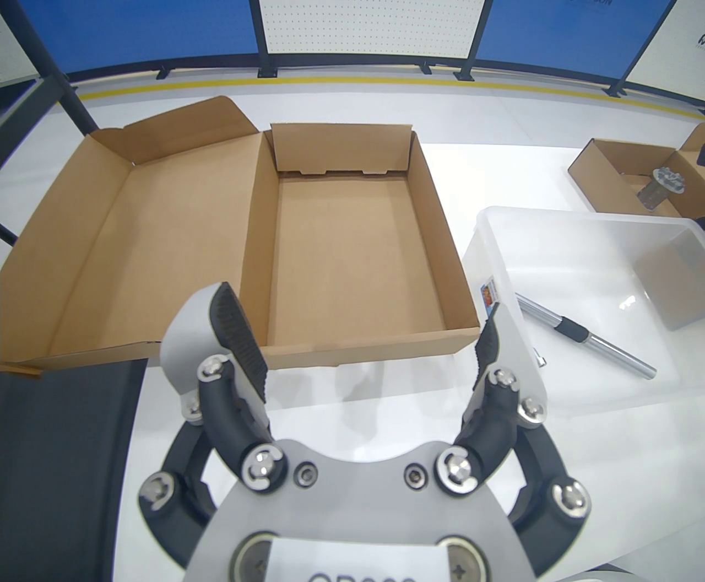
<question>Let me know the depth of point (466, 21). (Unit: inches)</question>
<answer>55.9 in</answer>
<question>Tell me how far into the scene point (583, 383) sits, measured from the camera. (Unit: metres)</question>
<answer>0.282 m</answer>
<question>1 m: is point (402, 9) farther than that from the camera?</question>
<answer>yes</answer>
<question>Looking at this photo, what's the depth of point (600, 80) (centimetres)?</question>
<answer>161.6 cm</answer>
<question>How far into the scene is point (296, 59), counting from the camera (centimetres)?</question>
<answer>150.0 cm</answer>
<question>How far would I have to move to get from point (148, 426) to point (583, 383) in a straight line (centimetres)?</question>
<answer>45.5 cm</answer>
